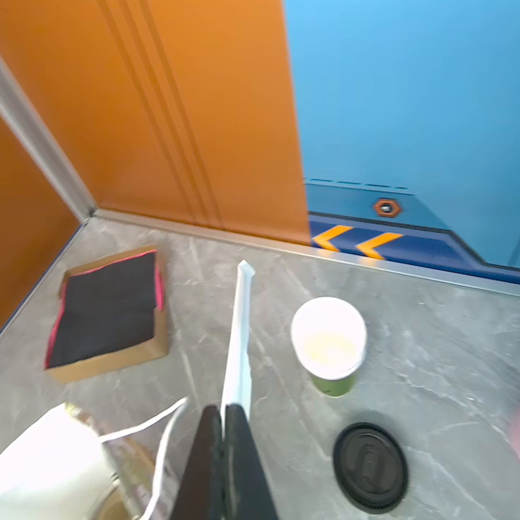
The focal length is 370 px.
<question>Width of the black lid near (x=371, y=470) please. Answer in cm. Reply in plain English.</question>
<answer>Edge to edge, the black lid near (x=371, y=470) spans 8.5 centimeters.</answer>
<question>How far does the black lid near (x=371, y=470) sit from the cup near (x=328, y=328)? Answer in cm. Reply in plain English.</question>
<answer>The Euclidean distance from the cup near (x=328, y=328) to the black lid near (x=371, y=470) measures 16.4 centimeters.</answer>
